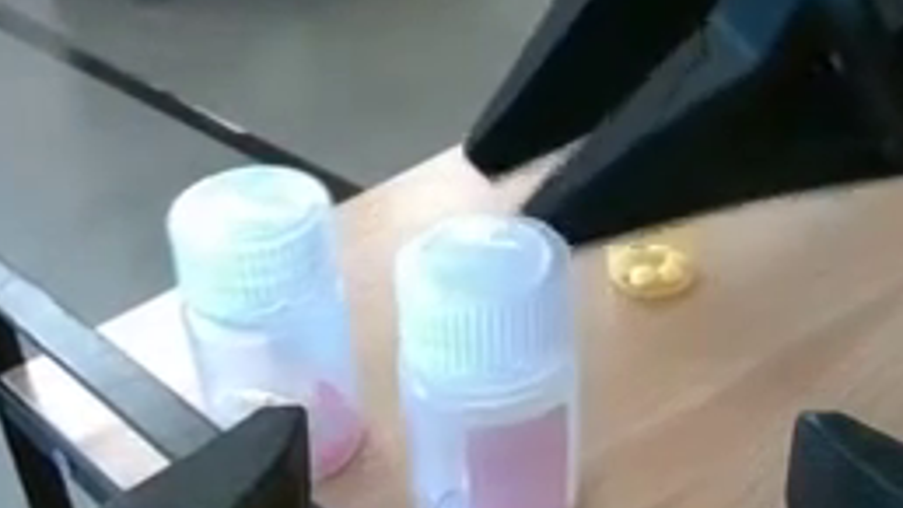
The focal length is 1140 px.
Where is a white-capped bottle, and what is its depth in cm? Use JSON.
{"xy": [246, 222], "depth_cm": 21.4}
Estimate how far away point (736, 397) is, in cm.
25.7
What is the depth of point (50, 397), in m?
0.270
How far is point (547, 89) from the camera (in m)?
0.262
